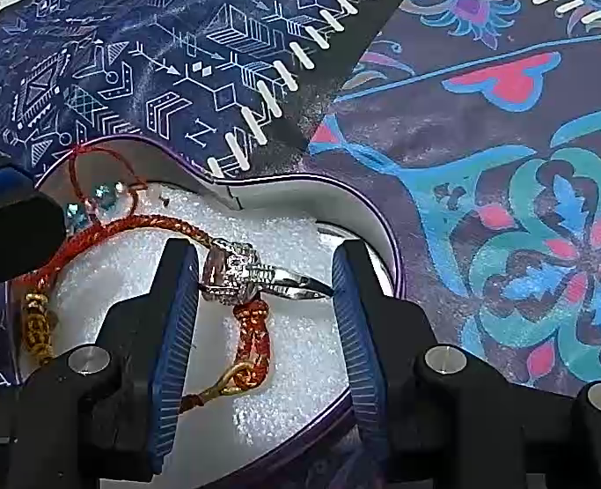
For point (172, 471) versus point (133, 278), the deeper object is point (133, 278).
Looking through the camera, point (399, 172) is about 16.0 cm away.
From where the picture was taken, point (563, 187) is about 14.7 cm away.
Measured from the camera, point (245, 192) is 14.2 cm away.
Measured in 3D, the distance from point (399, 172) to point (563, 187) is 5.1 cm.
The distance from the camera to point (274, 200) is 14.1 cm.
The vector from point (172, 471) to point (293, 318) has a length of 4.5 cm.
